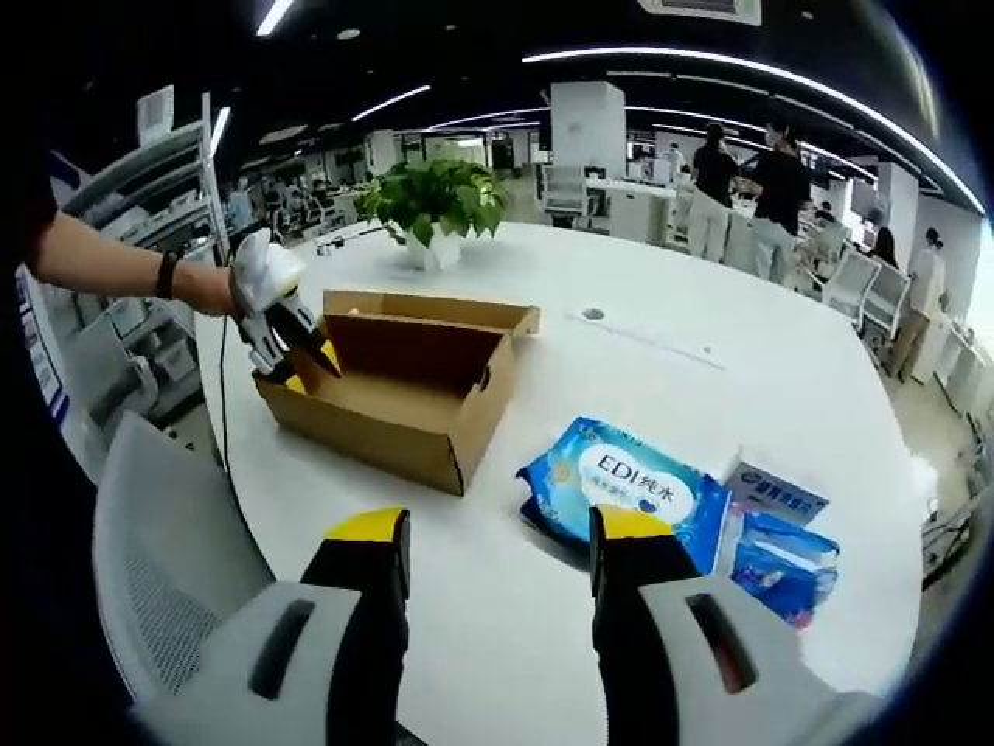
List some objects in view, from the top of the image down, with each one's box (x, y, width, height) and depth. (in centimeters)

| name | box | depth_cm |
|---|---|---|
| green potted plant | [359, 159, 147, 110] | 66.4 |
| white office chair | [542, 166, 45, 59] | 298.2 |
| white office chair | [303, 194, 42, 39] | 474.4 |
| white office chair | [269, 207, 25, 35] | 437.9 |
| open cardboard box | [255, 291, 285, 205] | 41.3 |
| blue wet wipes pack | [517, 418, 213, 155] | 26.7 |

